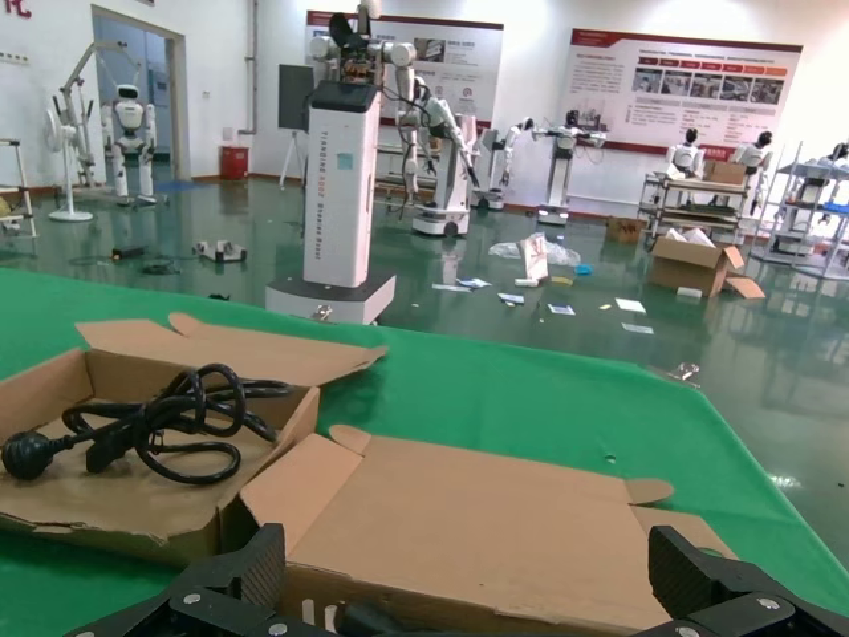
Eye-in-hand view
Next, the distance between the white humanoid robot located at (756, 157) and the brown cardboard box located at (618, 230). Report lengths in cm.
159.1 centimetres
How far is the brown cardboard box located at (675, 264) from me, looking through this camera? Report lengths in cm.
443.8 centimetres
